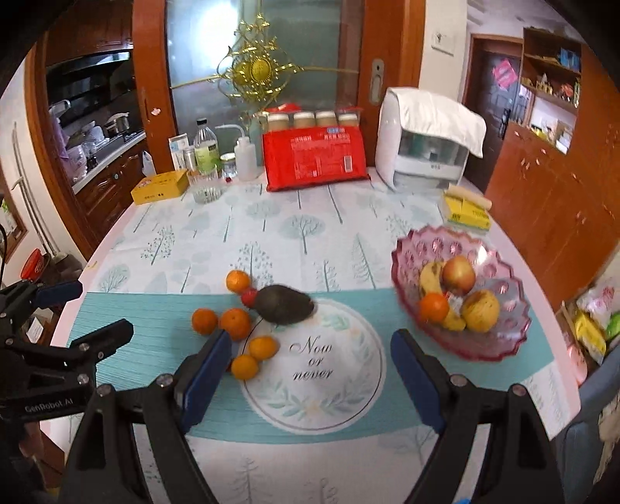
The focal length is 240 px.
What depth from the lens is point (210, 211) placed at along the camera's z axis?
54.3 centimetres

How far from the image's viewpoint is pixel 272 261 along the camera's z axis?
432 mm

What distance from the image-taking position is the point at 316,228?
49.8 cm

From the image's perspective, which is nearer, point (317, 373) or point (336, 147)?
point (317, 373)

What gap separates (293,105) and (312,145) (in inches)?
5.49

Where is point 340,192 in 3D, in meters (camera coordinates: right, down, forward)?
(0.080, -0.201, 0.613)

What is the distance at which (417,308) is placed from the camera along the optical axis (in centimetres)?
31.5

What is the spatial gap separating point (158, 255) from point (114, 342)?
388mm

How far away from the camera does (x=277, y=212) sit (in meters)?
0.540

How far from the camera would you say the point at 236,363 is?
0.272m

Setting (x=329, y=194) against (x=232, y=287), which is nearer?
(x=232, y=287)

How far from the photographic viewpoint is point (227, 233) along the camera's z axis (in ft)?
1.589

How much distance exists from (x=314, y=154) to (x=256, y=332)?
1.500ft

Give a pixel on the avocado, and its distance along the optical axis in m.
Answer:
[285,304], 0.313 m

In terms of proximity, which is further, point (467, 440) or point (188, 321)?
point (188, 321)

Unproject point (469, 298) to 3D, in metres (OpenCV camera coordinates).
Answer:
(0.263, 0.052, 0.328)

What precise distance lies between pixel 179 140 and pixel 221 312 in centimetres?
62.8

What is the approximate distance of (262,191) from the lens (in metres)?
0.607
